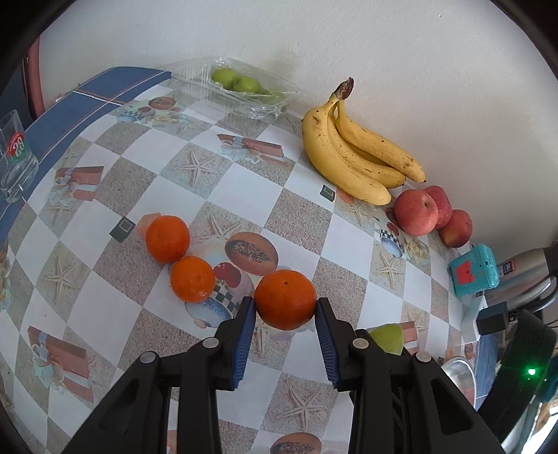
Before I do anything, I need to know how wide the orange at column 285, row 297 is.
(A) 34 mm
(B) 73 mm
(C) 15 mm
A
How far off is the orange at column 285, row 297 from the tangerine at column 192, row 278?
(A) 16 mm
(B) 76 mm
(C) 35 mm
B
